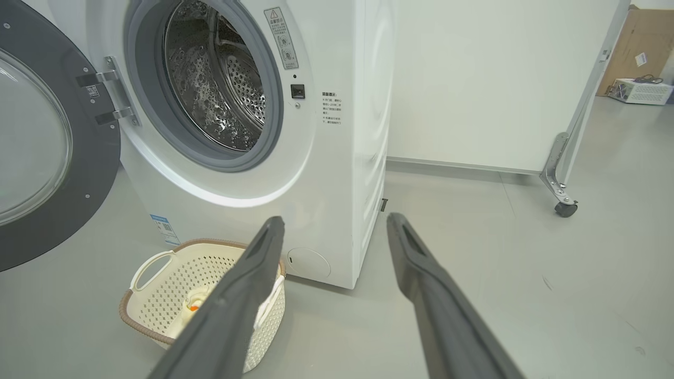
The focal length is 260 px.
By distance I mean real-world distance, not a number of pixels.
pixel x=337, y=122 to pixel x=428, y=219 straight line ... 60 cm
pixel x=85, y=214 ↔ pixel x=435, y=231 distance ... 88 cm
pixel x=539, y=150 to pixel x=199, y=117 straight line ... 112 cm
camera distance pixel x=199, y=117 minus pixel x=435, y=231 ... -20 cm
